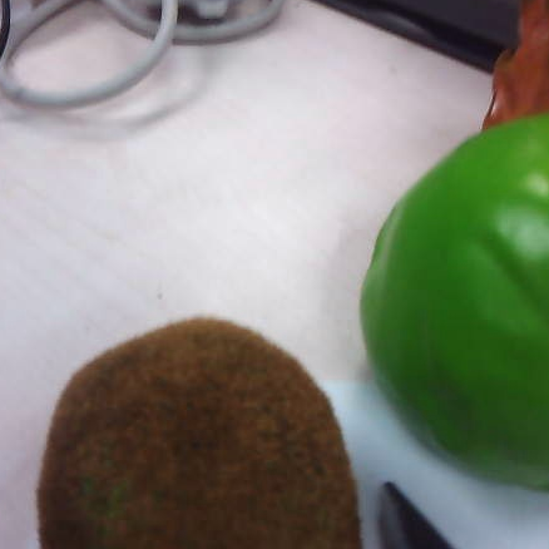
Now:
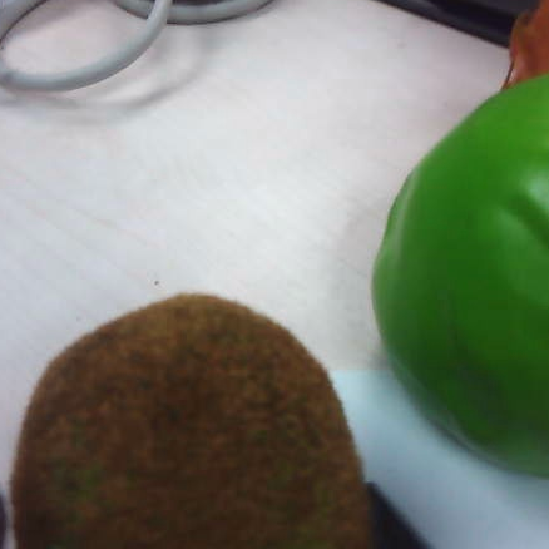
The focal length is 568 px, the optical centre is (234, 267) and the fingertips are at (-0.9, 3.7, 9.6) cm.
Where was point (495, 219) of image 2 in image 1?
[468, 252]
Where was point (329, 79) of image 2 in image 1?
[324, 102]
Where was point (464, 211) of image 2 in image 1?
[441, 243]
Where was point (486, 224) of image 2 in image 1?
[460, 256]
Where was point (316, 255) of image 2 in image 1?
[309, 273]
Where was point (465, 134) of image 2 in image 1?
[443, 174]
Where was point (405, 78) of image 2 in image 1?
[396, 102]
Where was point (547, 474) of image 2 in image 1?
[513, 481]
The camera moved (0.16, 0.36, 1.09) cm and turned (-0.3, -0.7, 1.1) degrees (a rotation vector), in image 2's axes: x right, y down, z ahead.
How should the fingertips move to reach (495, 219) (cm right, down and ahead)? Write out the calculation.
Match in image 1: (468, 252)
Lens distortion: small
Corrected for the turn = (468, 252) rotated by (0.3, 0.7, -1.1) degrees = (476, 244)
Disparity in y = 244 − 219 = 25 px
Pixels from centre = 244 − 267 = -23 px
Depth = (focal length × move down − pixels from centre × move ahead) / disparity = (568 × 0.36 − (-23) × 1.09) / 25 = (204.48 − (-25.07)) / 25 = 229.55 / 25 = 9.2 cm
Right of the camera = (x − centre x) × depth / focal length = (495 − 234) × 9.2 / 568 = 4.2 cm
Down from the camera = (y − centre y) × depth / focal length = (219 − 267) × 9.2 / 568 = -0.8 cm
Offset = (right, down, depth) − fingertips = (4.2, -0.8, 9.2) − (-0.9, 3.7, 9.6) = (5.1, -4.5, -0.4) cm
If I closed now, would that point be between the fingertips? no
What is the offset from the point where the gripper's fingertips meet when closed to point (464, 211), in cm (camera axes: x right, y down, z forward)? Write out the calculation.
Match in image 1: (441, 243)
Lens distortion: small
Corrected for the turn = (441, 243) rotated by (0.3, 0.7, -1.1) degrees = (448, 236)
Disparity in y = 236 − 211 = 25 px
Pixels from centre = 236 − 267 = -31 px
Depth = (focal length × move down − pixels from centre × move ahead) / disparity = (568 × 0.36 − (-31) × 1.09) / 25 = (204.48 − (-33.79)) / 25 = 238.27 / 25 = 9.5 cm
Right of the camera = (x − centre x) × depth / focal length = (464 − 234) × 9.5 / 568 = 3.8 cm
Down from the camera = (y − centre y) × depth / focal length = (211 − 267) × 9.5 / 568 = -0.9 cm
Offset = (right, down, depth) − fingertips = (3.8, -0.9, 9.5) − (-0.9, 3.7, 9.6) = (4.7, -4.6, -0.1) cm
If I closed now, would that point be between the fingertips? no
